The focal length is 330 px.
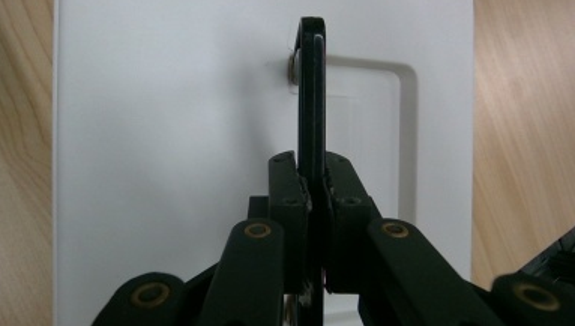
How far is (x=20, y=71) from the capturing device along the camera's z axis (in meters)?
0.150

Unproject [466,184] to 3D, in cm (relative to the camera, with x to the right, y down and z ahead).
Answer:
(12.3, 1.4, 22.7)

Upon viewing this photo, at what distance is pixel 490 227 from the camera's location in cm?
23.8

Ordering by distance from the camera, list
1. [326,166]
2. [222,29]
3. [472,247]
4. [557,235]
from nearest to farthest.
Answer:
[326,166] < [222,29] < [472,247] < [557,235]

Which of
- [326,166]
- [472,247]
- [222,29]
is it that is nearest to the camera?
[326,166]

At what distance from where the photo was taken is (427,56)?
0.708 ft

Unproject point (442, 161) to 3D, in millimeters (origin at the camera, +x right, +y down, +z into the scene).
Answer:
(104, -1, 221)

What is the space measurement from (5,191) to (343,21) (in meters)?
0.199

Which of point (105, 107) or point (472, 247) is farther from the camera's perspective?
point (472, 247)

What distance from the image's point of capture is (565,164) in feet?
0.864

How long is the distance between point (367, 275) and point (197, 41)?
15.2 cm

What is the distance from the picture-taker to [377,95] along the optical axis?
21.1 centimetres

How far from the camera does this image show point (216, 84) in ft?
0.585

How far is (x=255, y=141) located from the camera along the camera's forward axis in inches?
7.26

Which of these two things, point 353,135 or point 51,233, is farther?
point 353,135

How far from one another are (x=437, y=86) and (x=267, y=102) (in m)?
0.117

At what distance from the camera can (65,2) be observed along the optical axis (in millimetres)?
157

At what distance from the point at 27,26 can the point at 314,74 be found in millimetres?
151

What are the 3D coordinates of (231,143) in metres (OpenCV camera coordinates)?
(-0.031, -0.011, 0.180)

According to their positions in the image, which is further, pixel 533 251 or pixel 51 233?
pixel 533 251

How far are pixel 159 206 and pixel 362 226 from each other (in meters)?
0.124

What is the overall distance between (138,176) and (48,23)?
0.086 meters

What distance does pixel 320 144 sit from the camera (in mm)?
94
